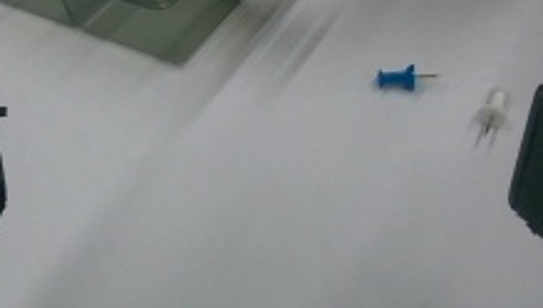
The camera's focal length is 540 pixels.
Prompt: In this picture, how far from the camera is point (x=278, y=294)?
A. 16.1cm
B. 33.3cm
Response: A

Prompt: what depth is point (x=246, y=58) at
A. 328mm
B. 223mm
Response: B

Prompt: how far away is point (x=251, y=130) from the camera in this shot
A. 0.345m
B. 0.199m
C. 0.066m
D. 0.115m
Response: B

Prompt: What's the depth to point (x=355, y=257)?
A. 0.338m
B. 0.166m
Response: B

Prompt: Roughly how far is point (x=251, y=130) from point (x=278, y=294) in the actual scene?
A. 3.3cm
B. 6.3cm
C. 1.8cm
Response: B

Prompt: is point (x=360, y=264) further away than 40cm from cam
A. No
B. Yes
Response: A

